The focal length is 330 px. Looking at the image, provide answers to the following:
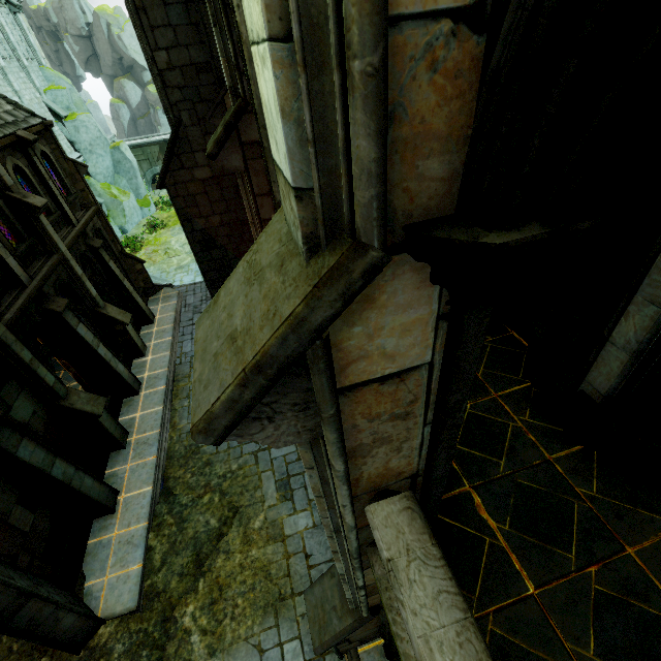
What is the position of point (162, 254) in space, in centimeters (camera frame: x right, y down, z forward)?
(-1240, -561, 2442)

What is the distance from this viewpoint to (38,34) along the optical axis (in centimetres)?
5881

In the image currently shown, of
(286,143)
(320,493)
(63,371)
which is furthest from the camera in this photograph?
(63,371)

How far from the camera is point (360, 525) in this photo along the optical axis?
2.93m

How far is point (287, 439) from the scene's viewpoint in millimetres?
1771

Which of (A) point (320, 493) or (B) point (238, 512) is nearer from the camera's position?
(A) point (320, 493)

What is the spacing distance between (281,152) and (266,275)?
1.85 ft

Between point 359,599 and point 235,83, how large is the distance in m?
8.11

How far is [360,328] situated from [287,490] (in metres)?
10.5

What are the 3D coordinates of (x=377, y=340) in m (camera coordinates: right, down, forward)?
(0.22, 0.05, 1.55)

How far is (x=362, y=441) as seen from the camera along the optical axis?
2.06m

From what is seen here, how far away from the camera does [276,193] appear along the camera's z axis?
13.2 ft

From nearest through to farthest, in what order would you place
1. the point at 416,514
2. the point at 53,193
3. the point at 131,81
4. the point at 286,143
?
the point at 286,143, the point at 416,514, the point at 53,193, the point at 131,81

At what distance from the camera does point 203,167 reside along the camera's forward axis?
11195mm

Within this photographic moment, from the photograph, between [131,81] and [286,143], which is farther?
[131,81]

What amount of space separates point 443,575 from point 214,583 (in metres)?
9.50

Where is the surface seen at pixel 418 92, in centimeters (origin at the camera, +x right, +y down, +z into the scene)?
(26, -69, 96)

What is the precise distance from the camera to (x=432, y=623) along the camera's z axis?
183cm

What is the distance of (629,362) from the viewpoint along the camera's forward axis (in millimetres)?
3074

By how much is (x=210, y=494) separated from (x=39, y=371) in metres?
6.20

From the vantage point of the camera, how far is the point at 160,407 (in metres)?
13.3

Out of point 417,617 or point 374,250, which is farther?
point 417,617

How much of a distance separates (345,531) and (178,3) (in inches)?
497
